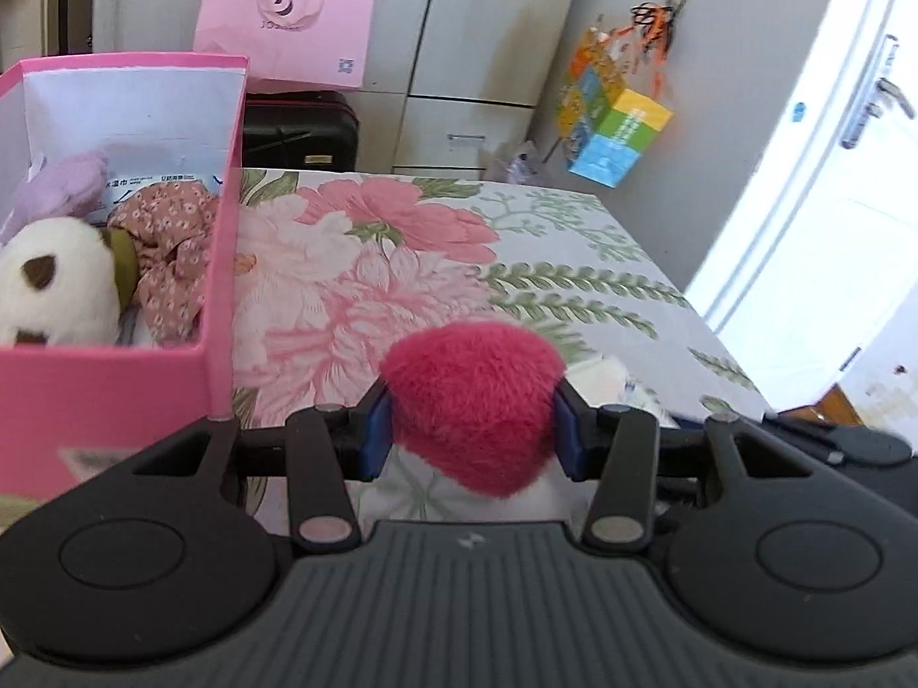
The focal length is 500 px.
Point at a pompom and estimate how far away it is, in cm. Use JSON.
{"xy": [471, 389], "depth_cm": 12.8}
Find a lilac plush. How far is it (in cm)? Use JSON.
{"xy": [68, 188], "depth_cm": 21.4}
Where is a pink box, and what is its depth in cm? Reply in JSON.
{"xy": [138, 103], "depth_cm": 30.5}
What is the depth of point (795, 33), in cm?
55.0
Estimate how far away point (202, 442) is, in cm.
8.5
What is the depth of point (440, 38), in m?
1.008
